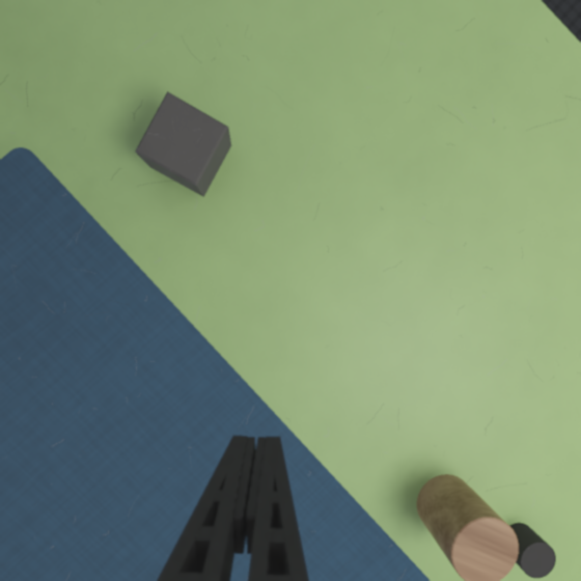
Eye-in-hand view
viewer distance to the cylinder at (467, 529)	23 centimetres.
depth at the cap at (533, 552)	27 centimetres.
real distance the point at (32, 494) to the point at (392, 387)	24 centimetres.
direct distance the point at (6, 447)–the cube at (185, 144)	21 centimetres.
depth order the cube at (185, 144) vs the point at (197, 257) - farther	The point at (197, 257).
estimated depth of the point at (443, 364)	28 centimetres.
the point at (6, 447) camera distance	25 centimetres.
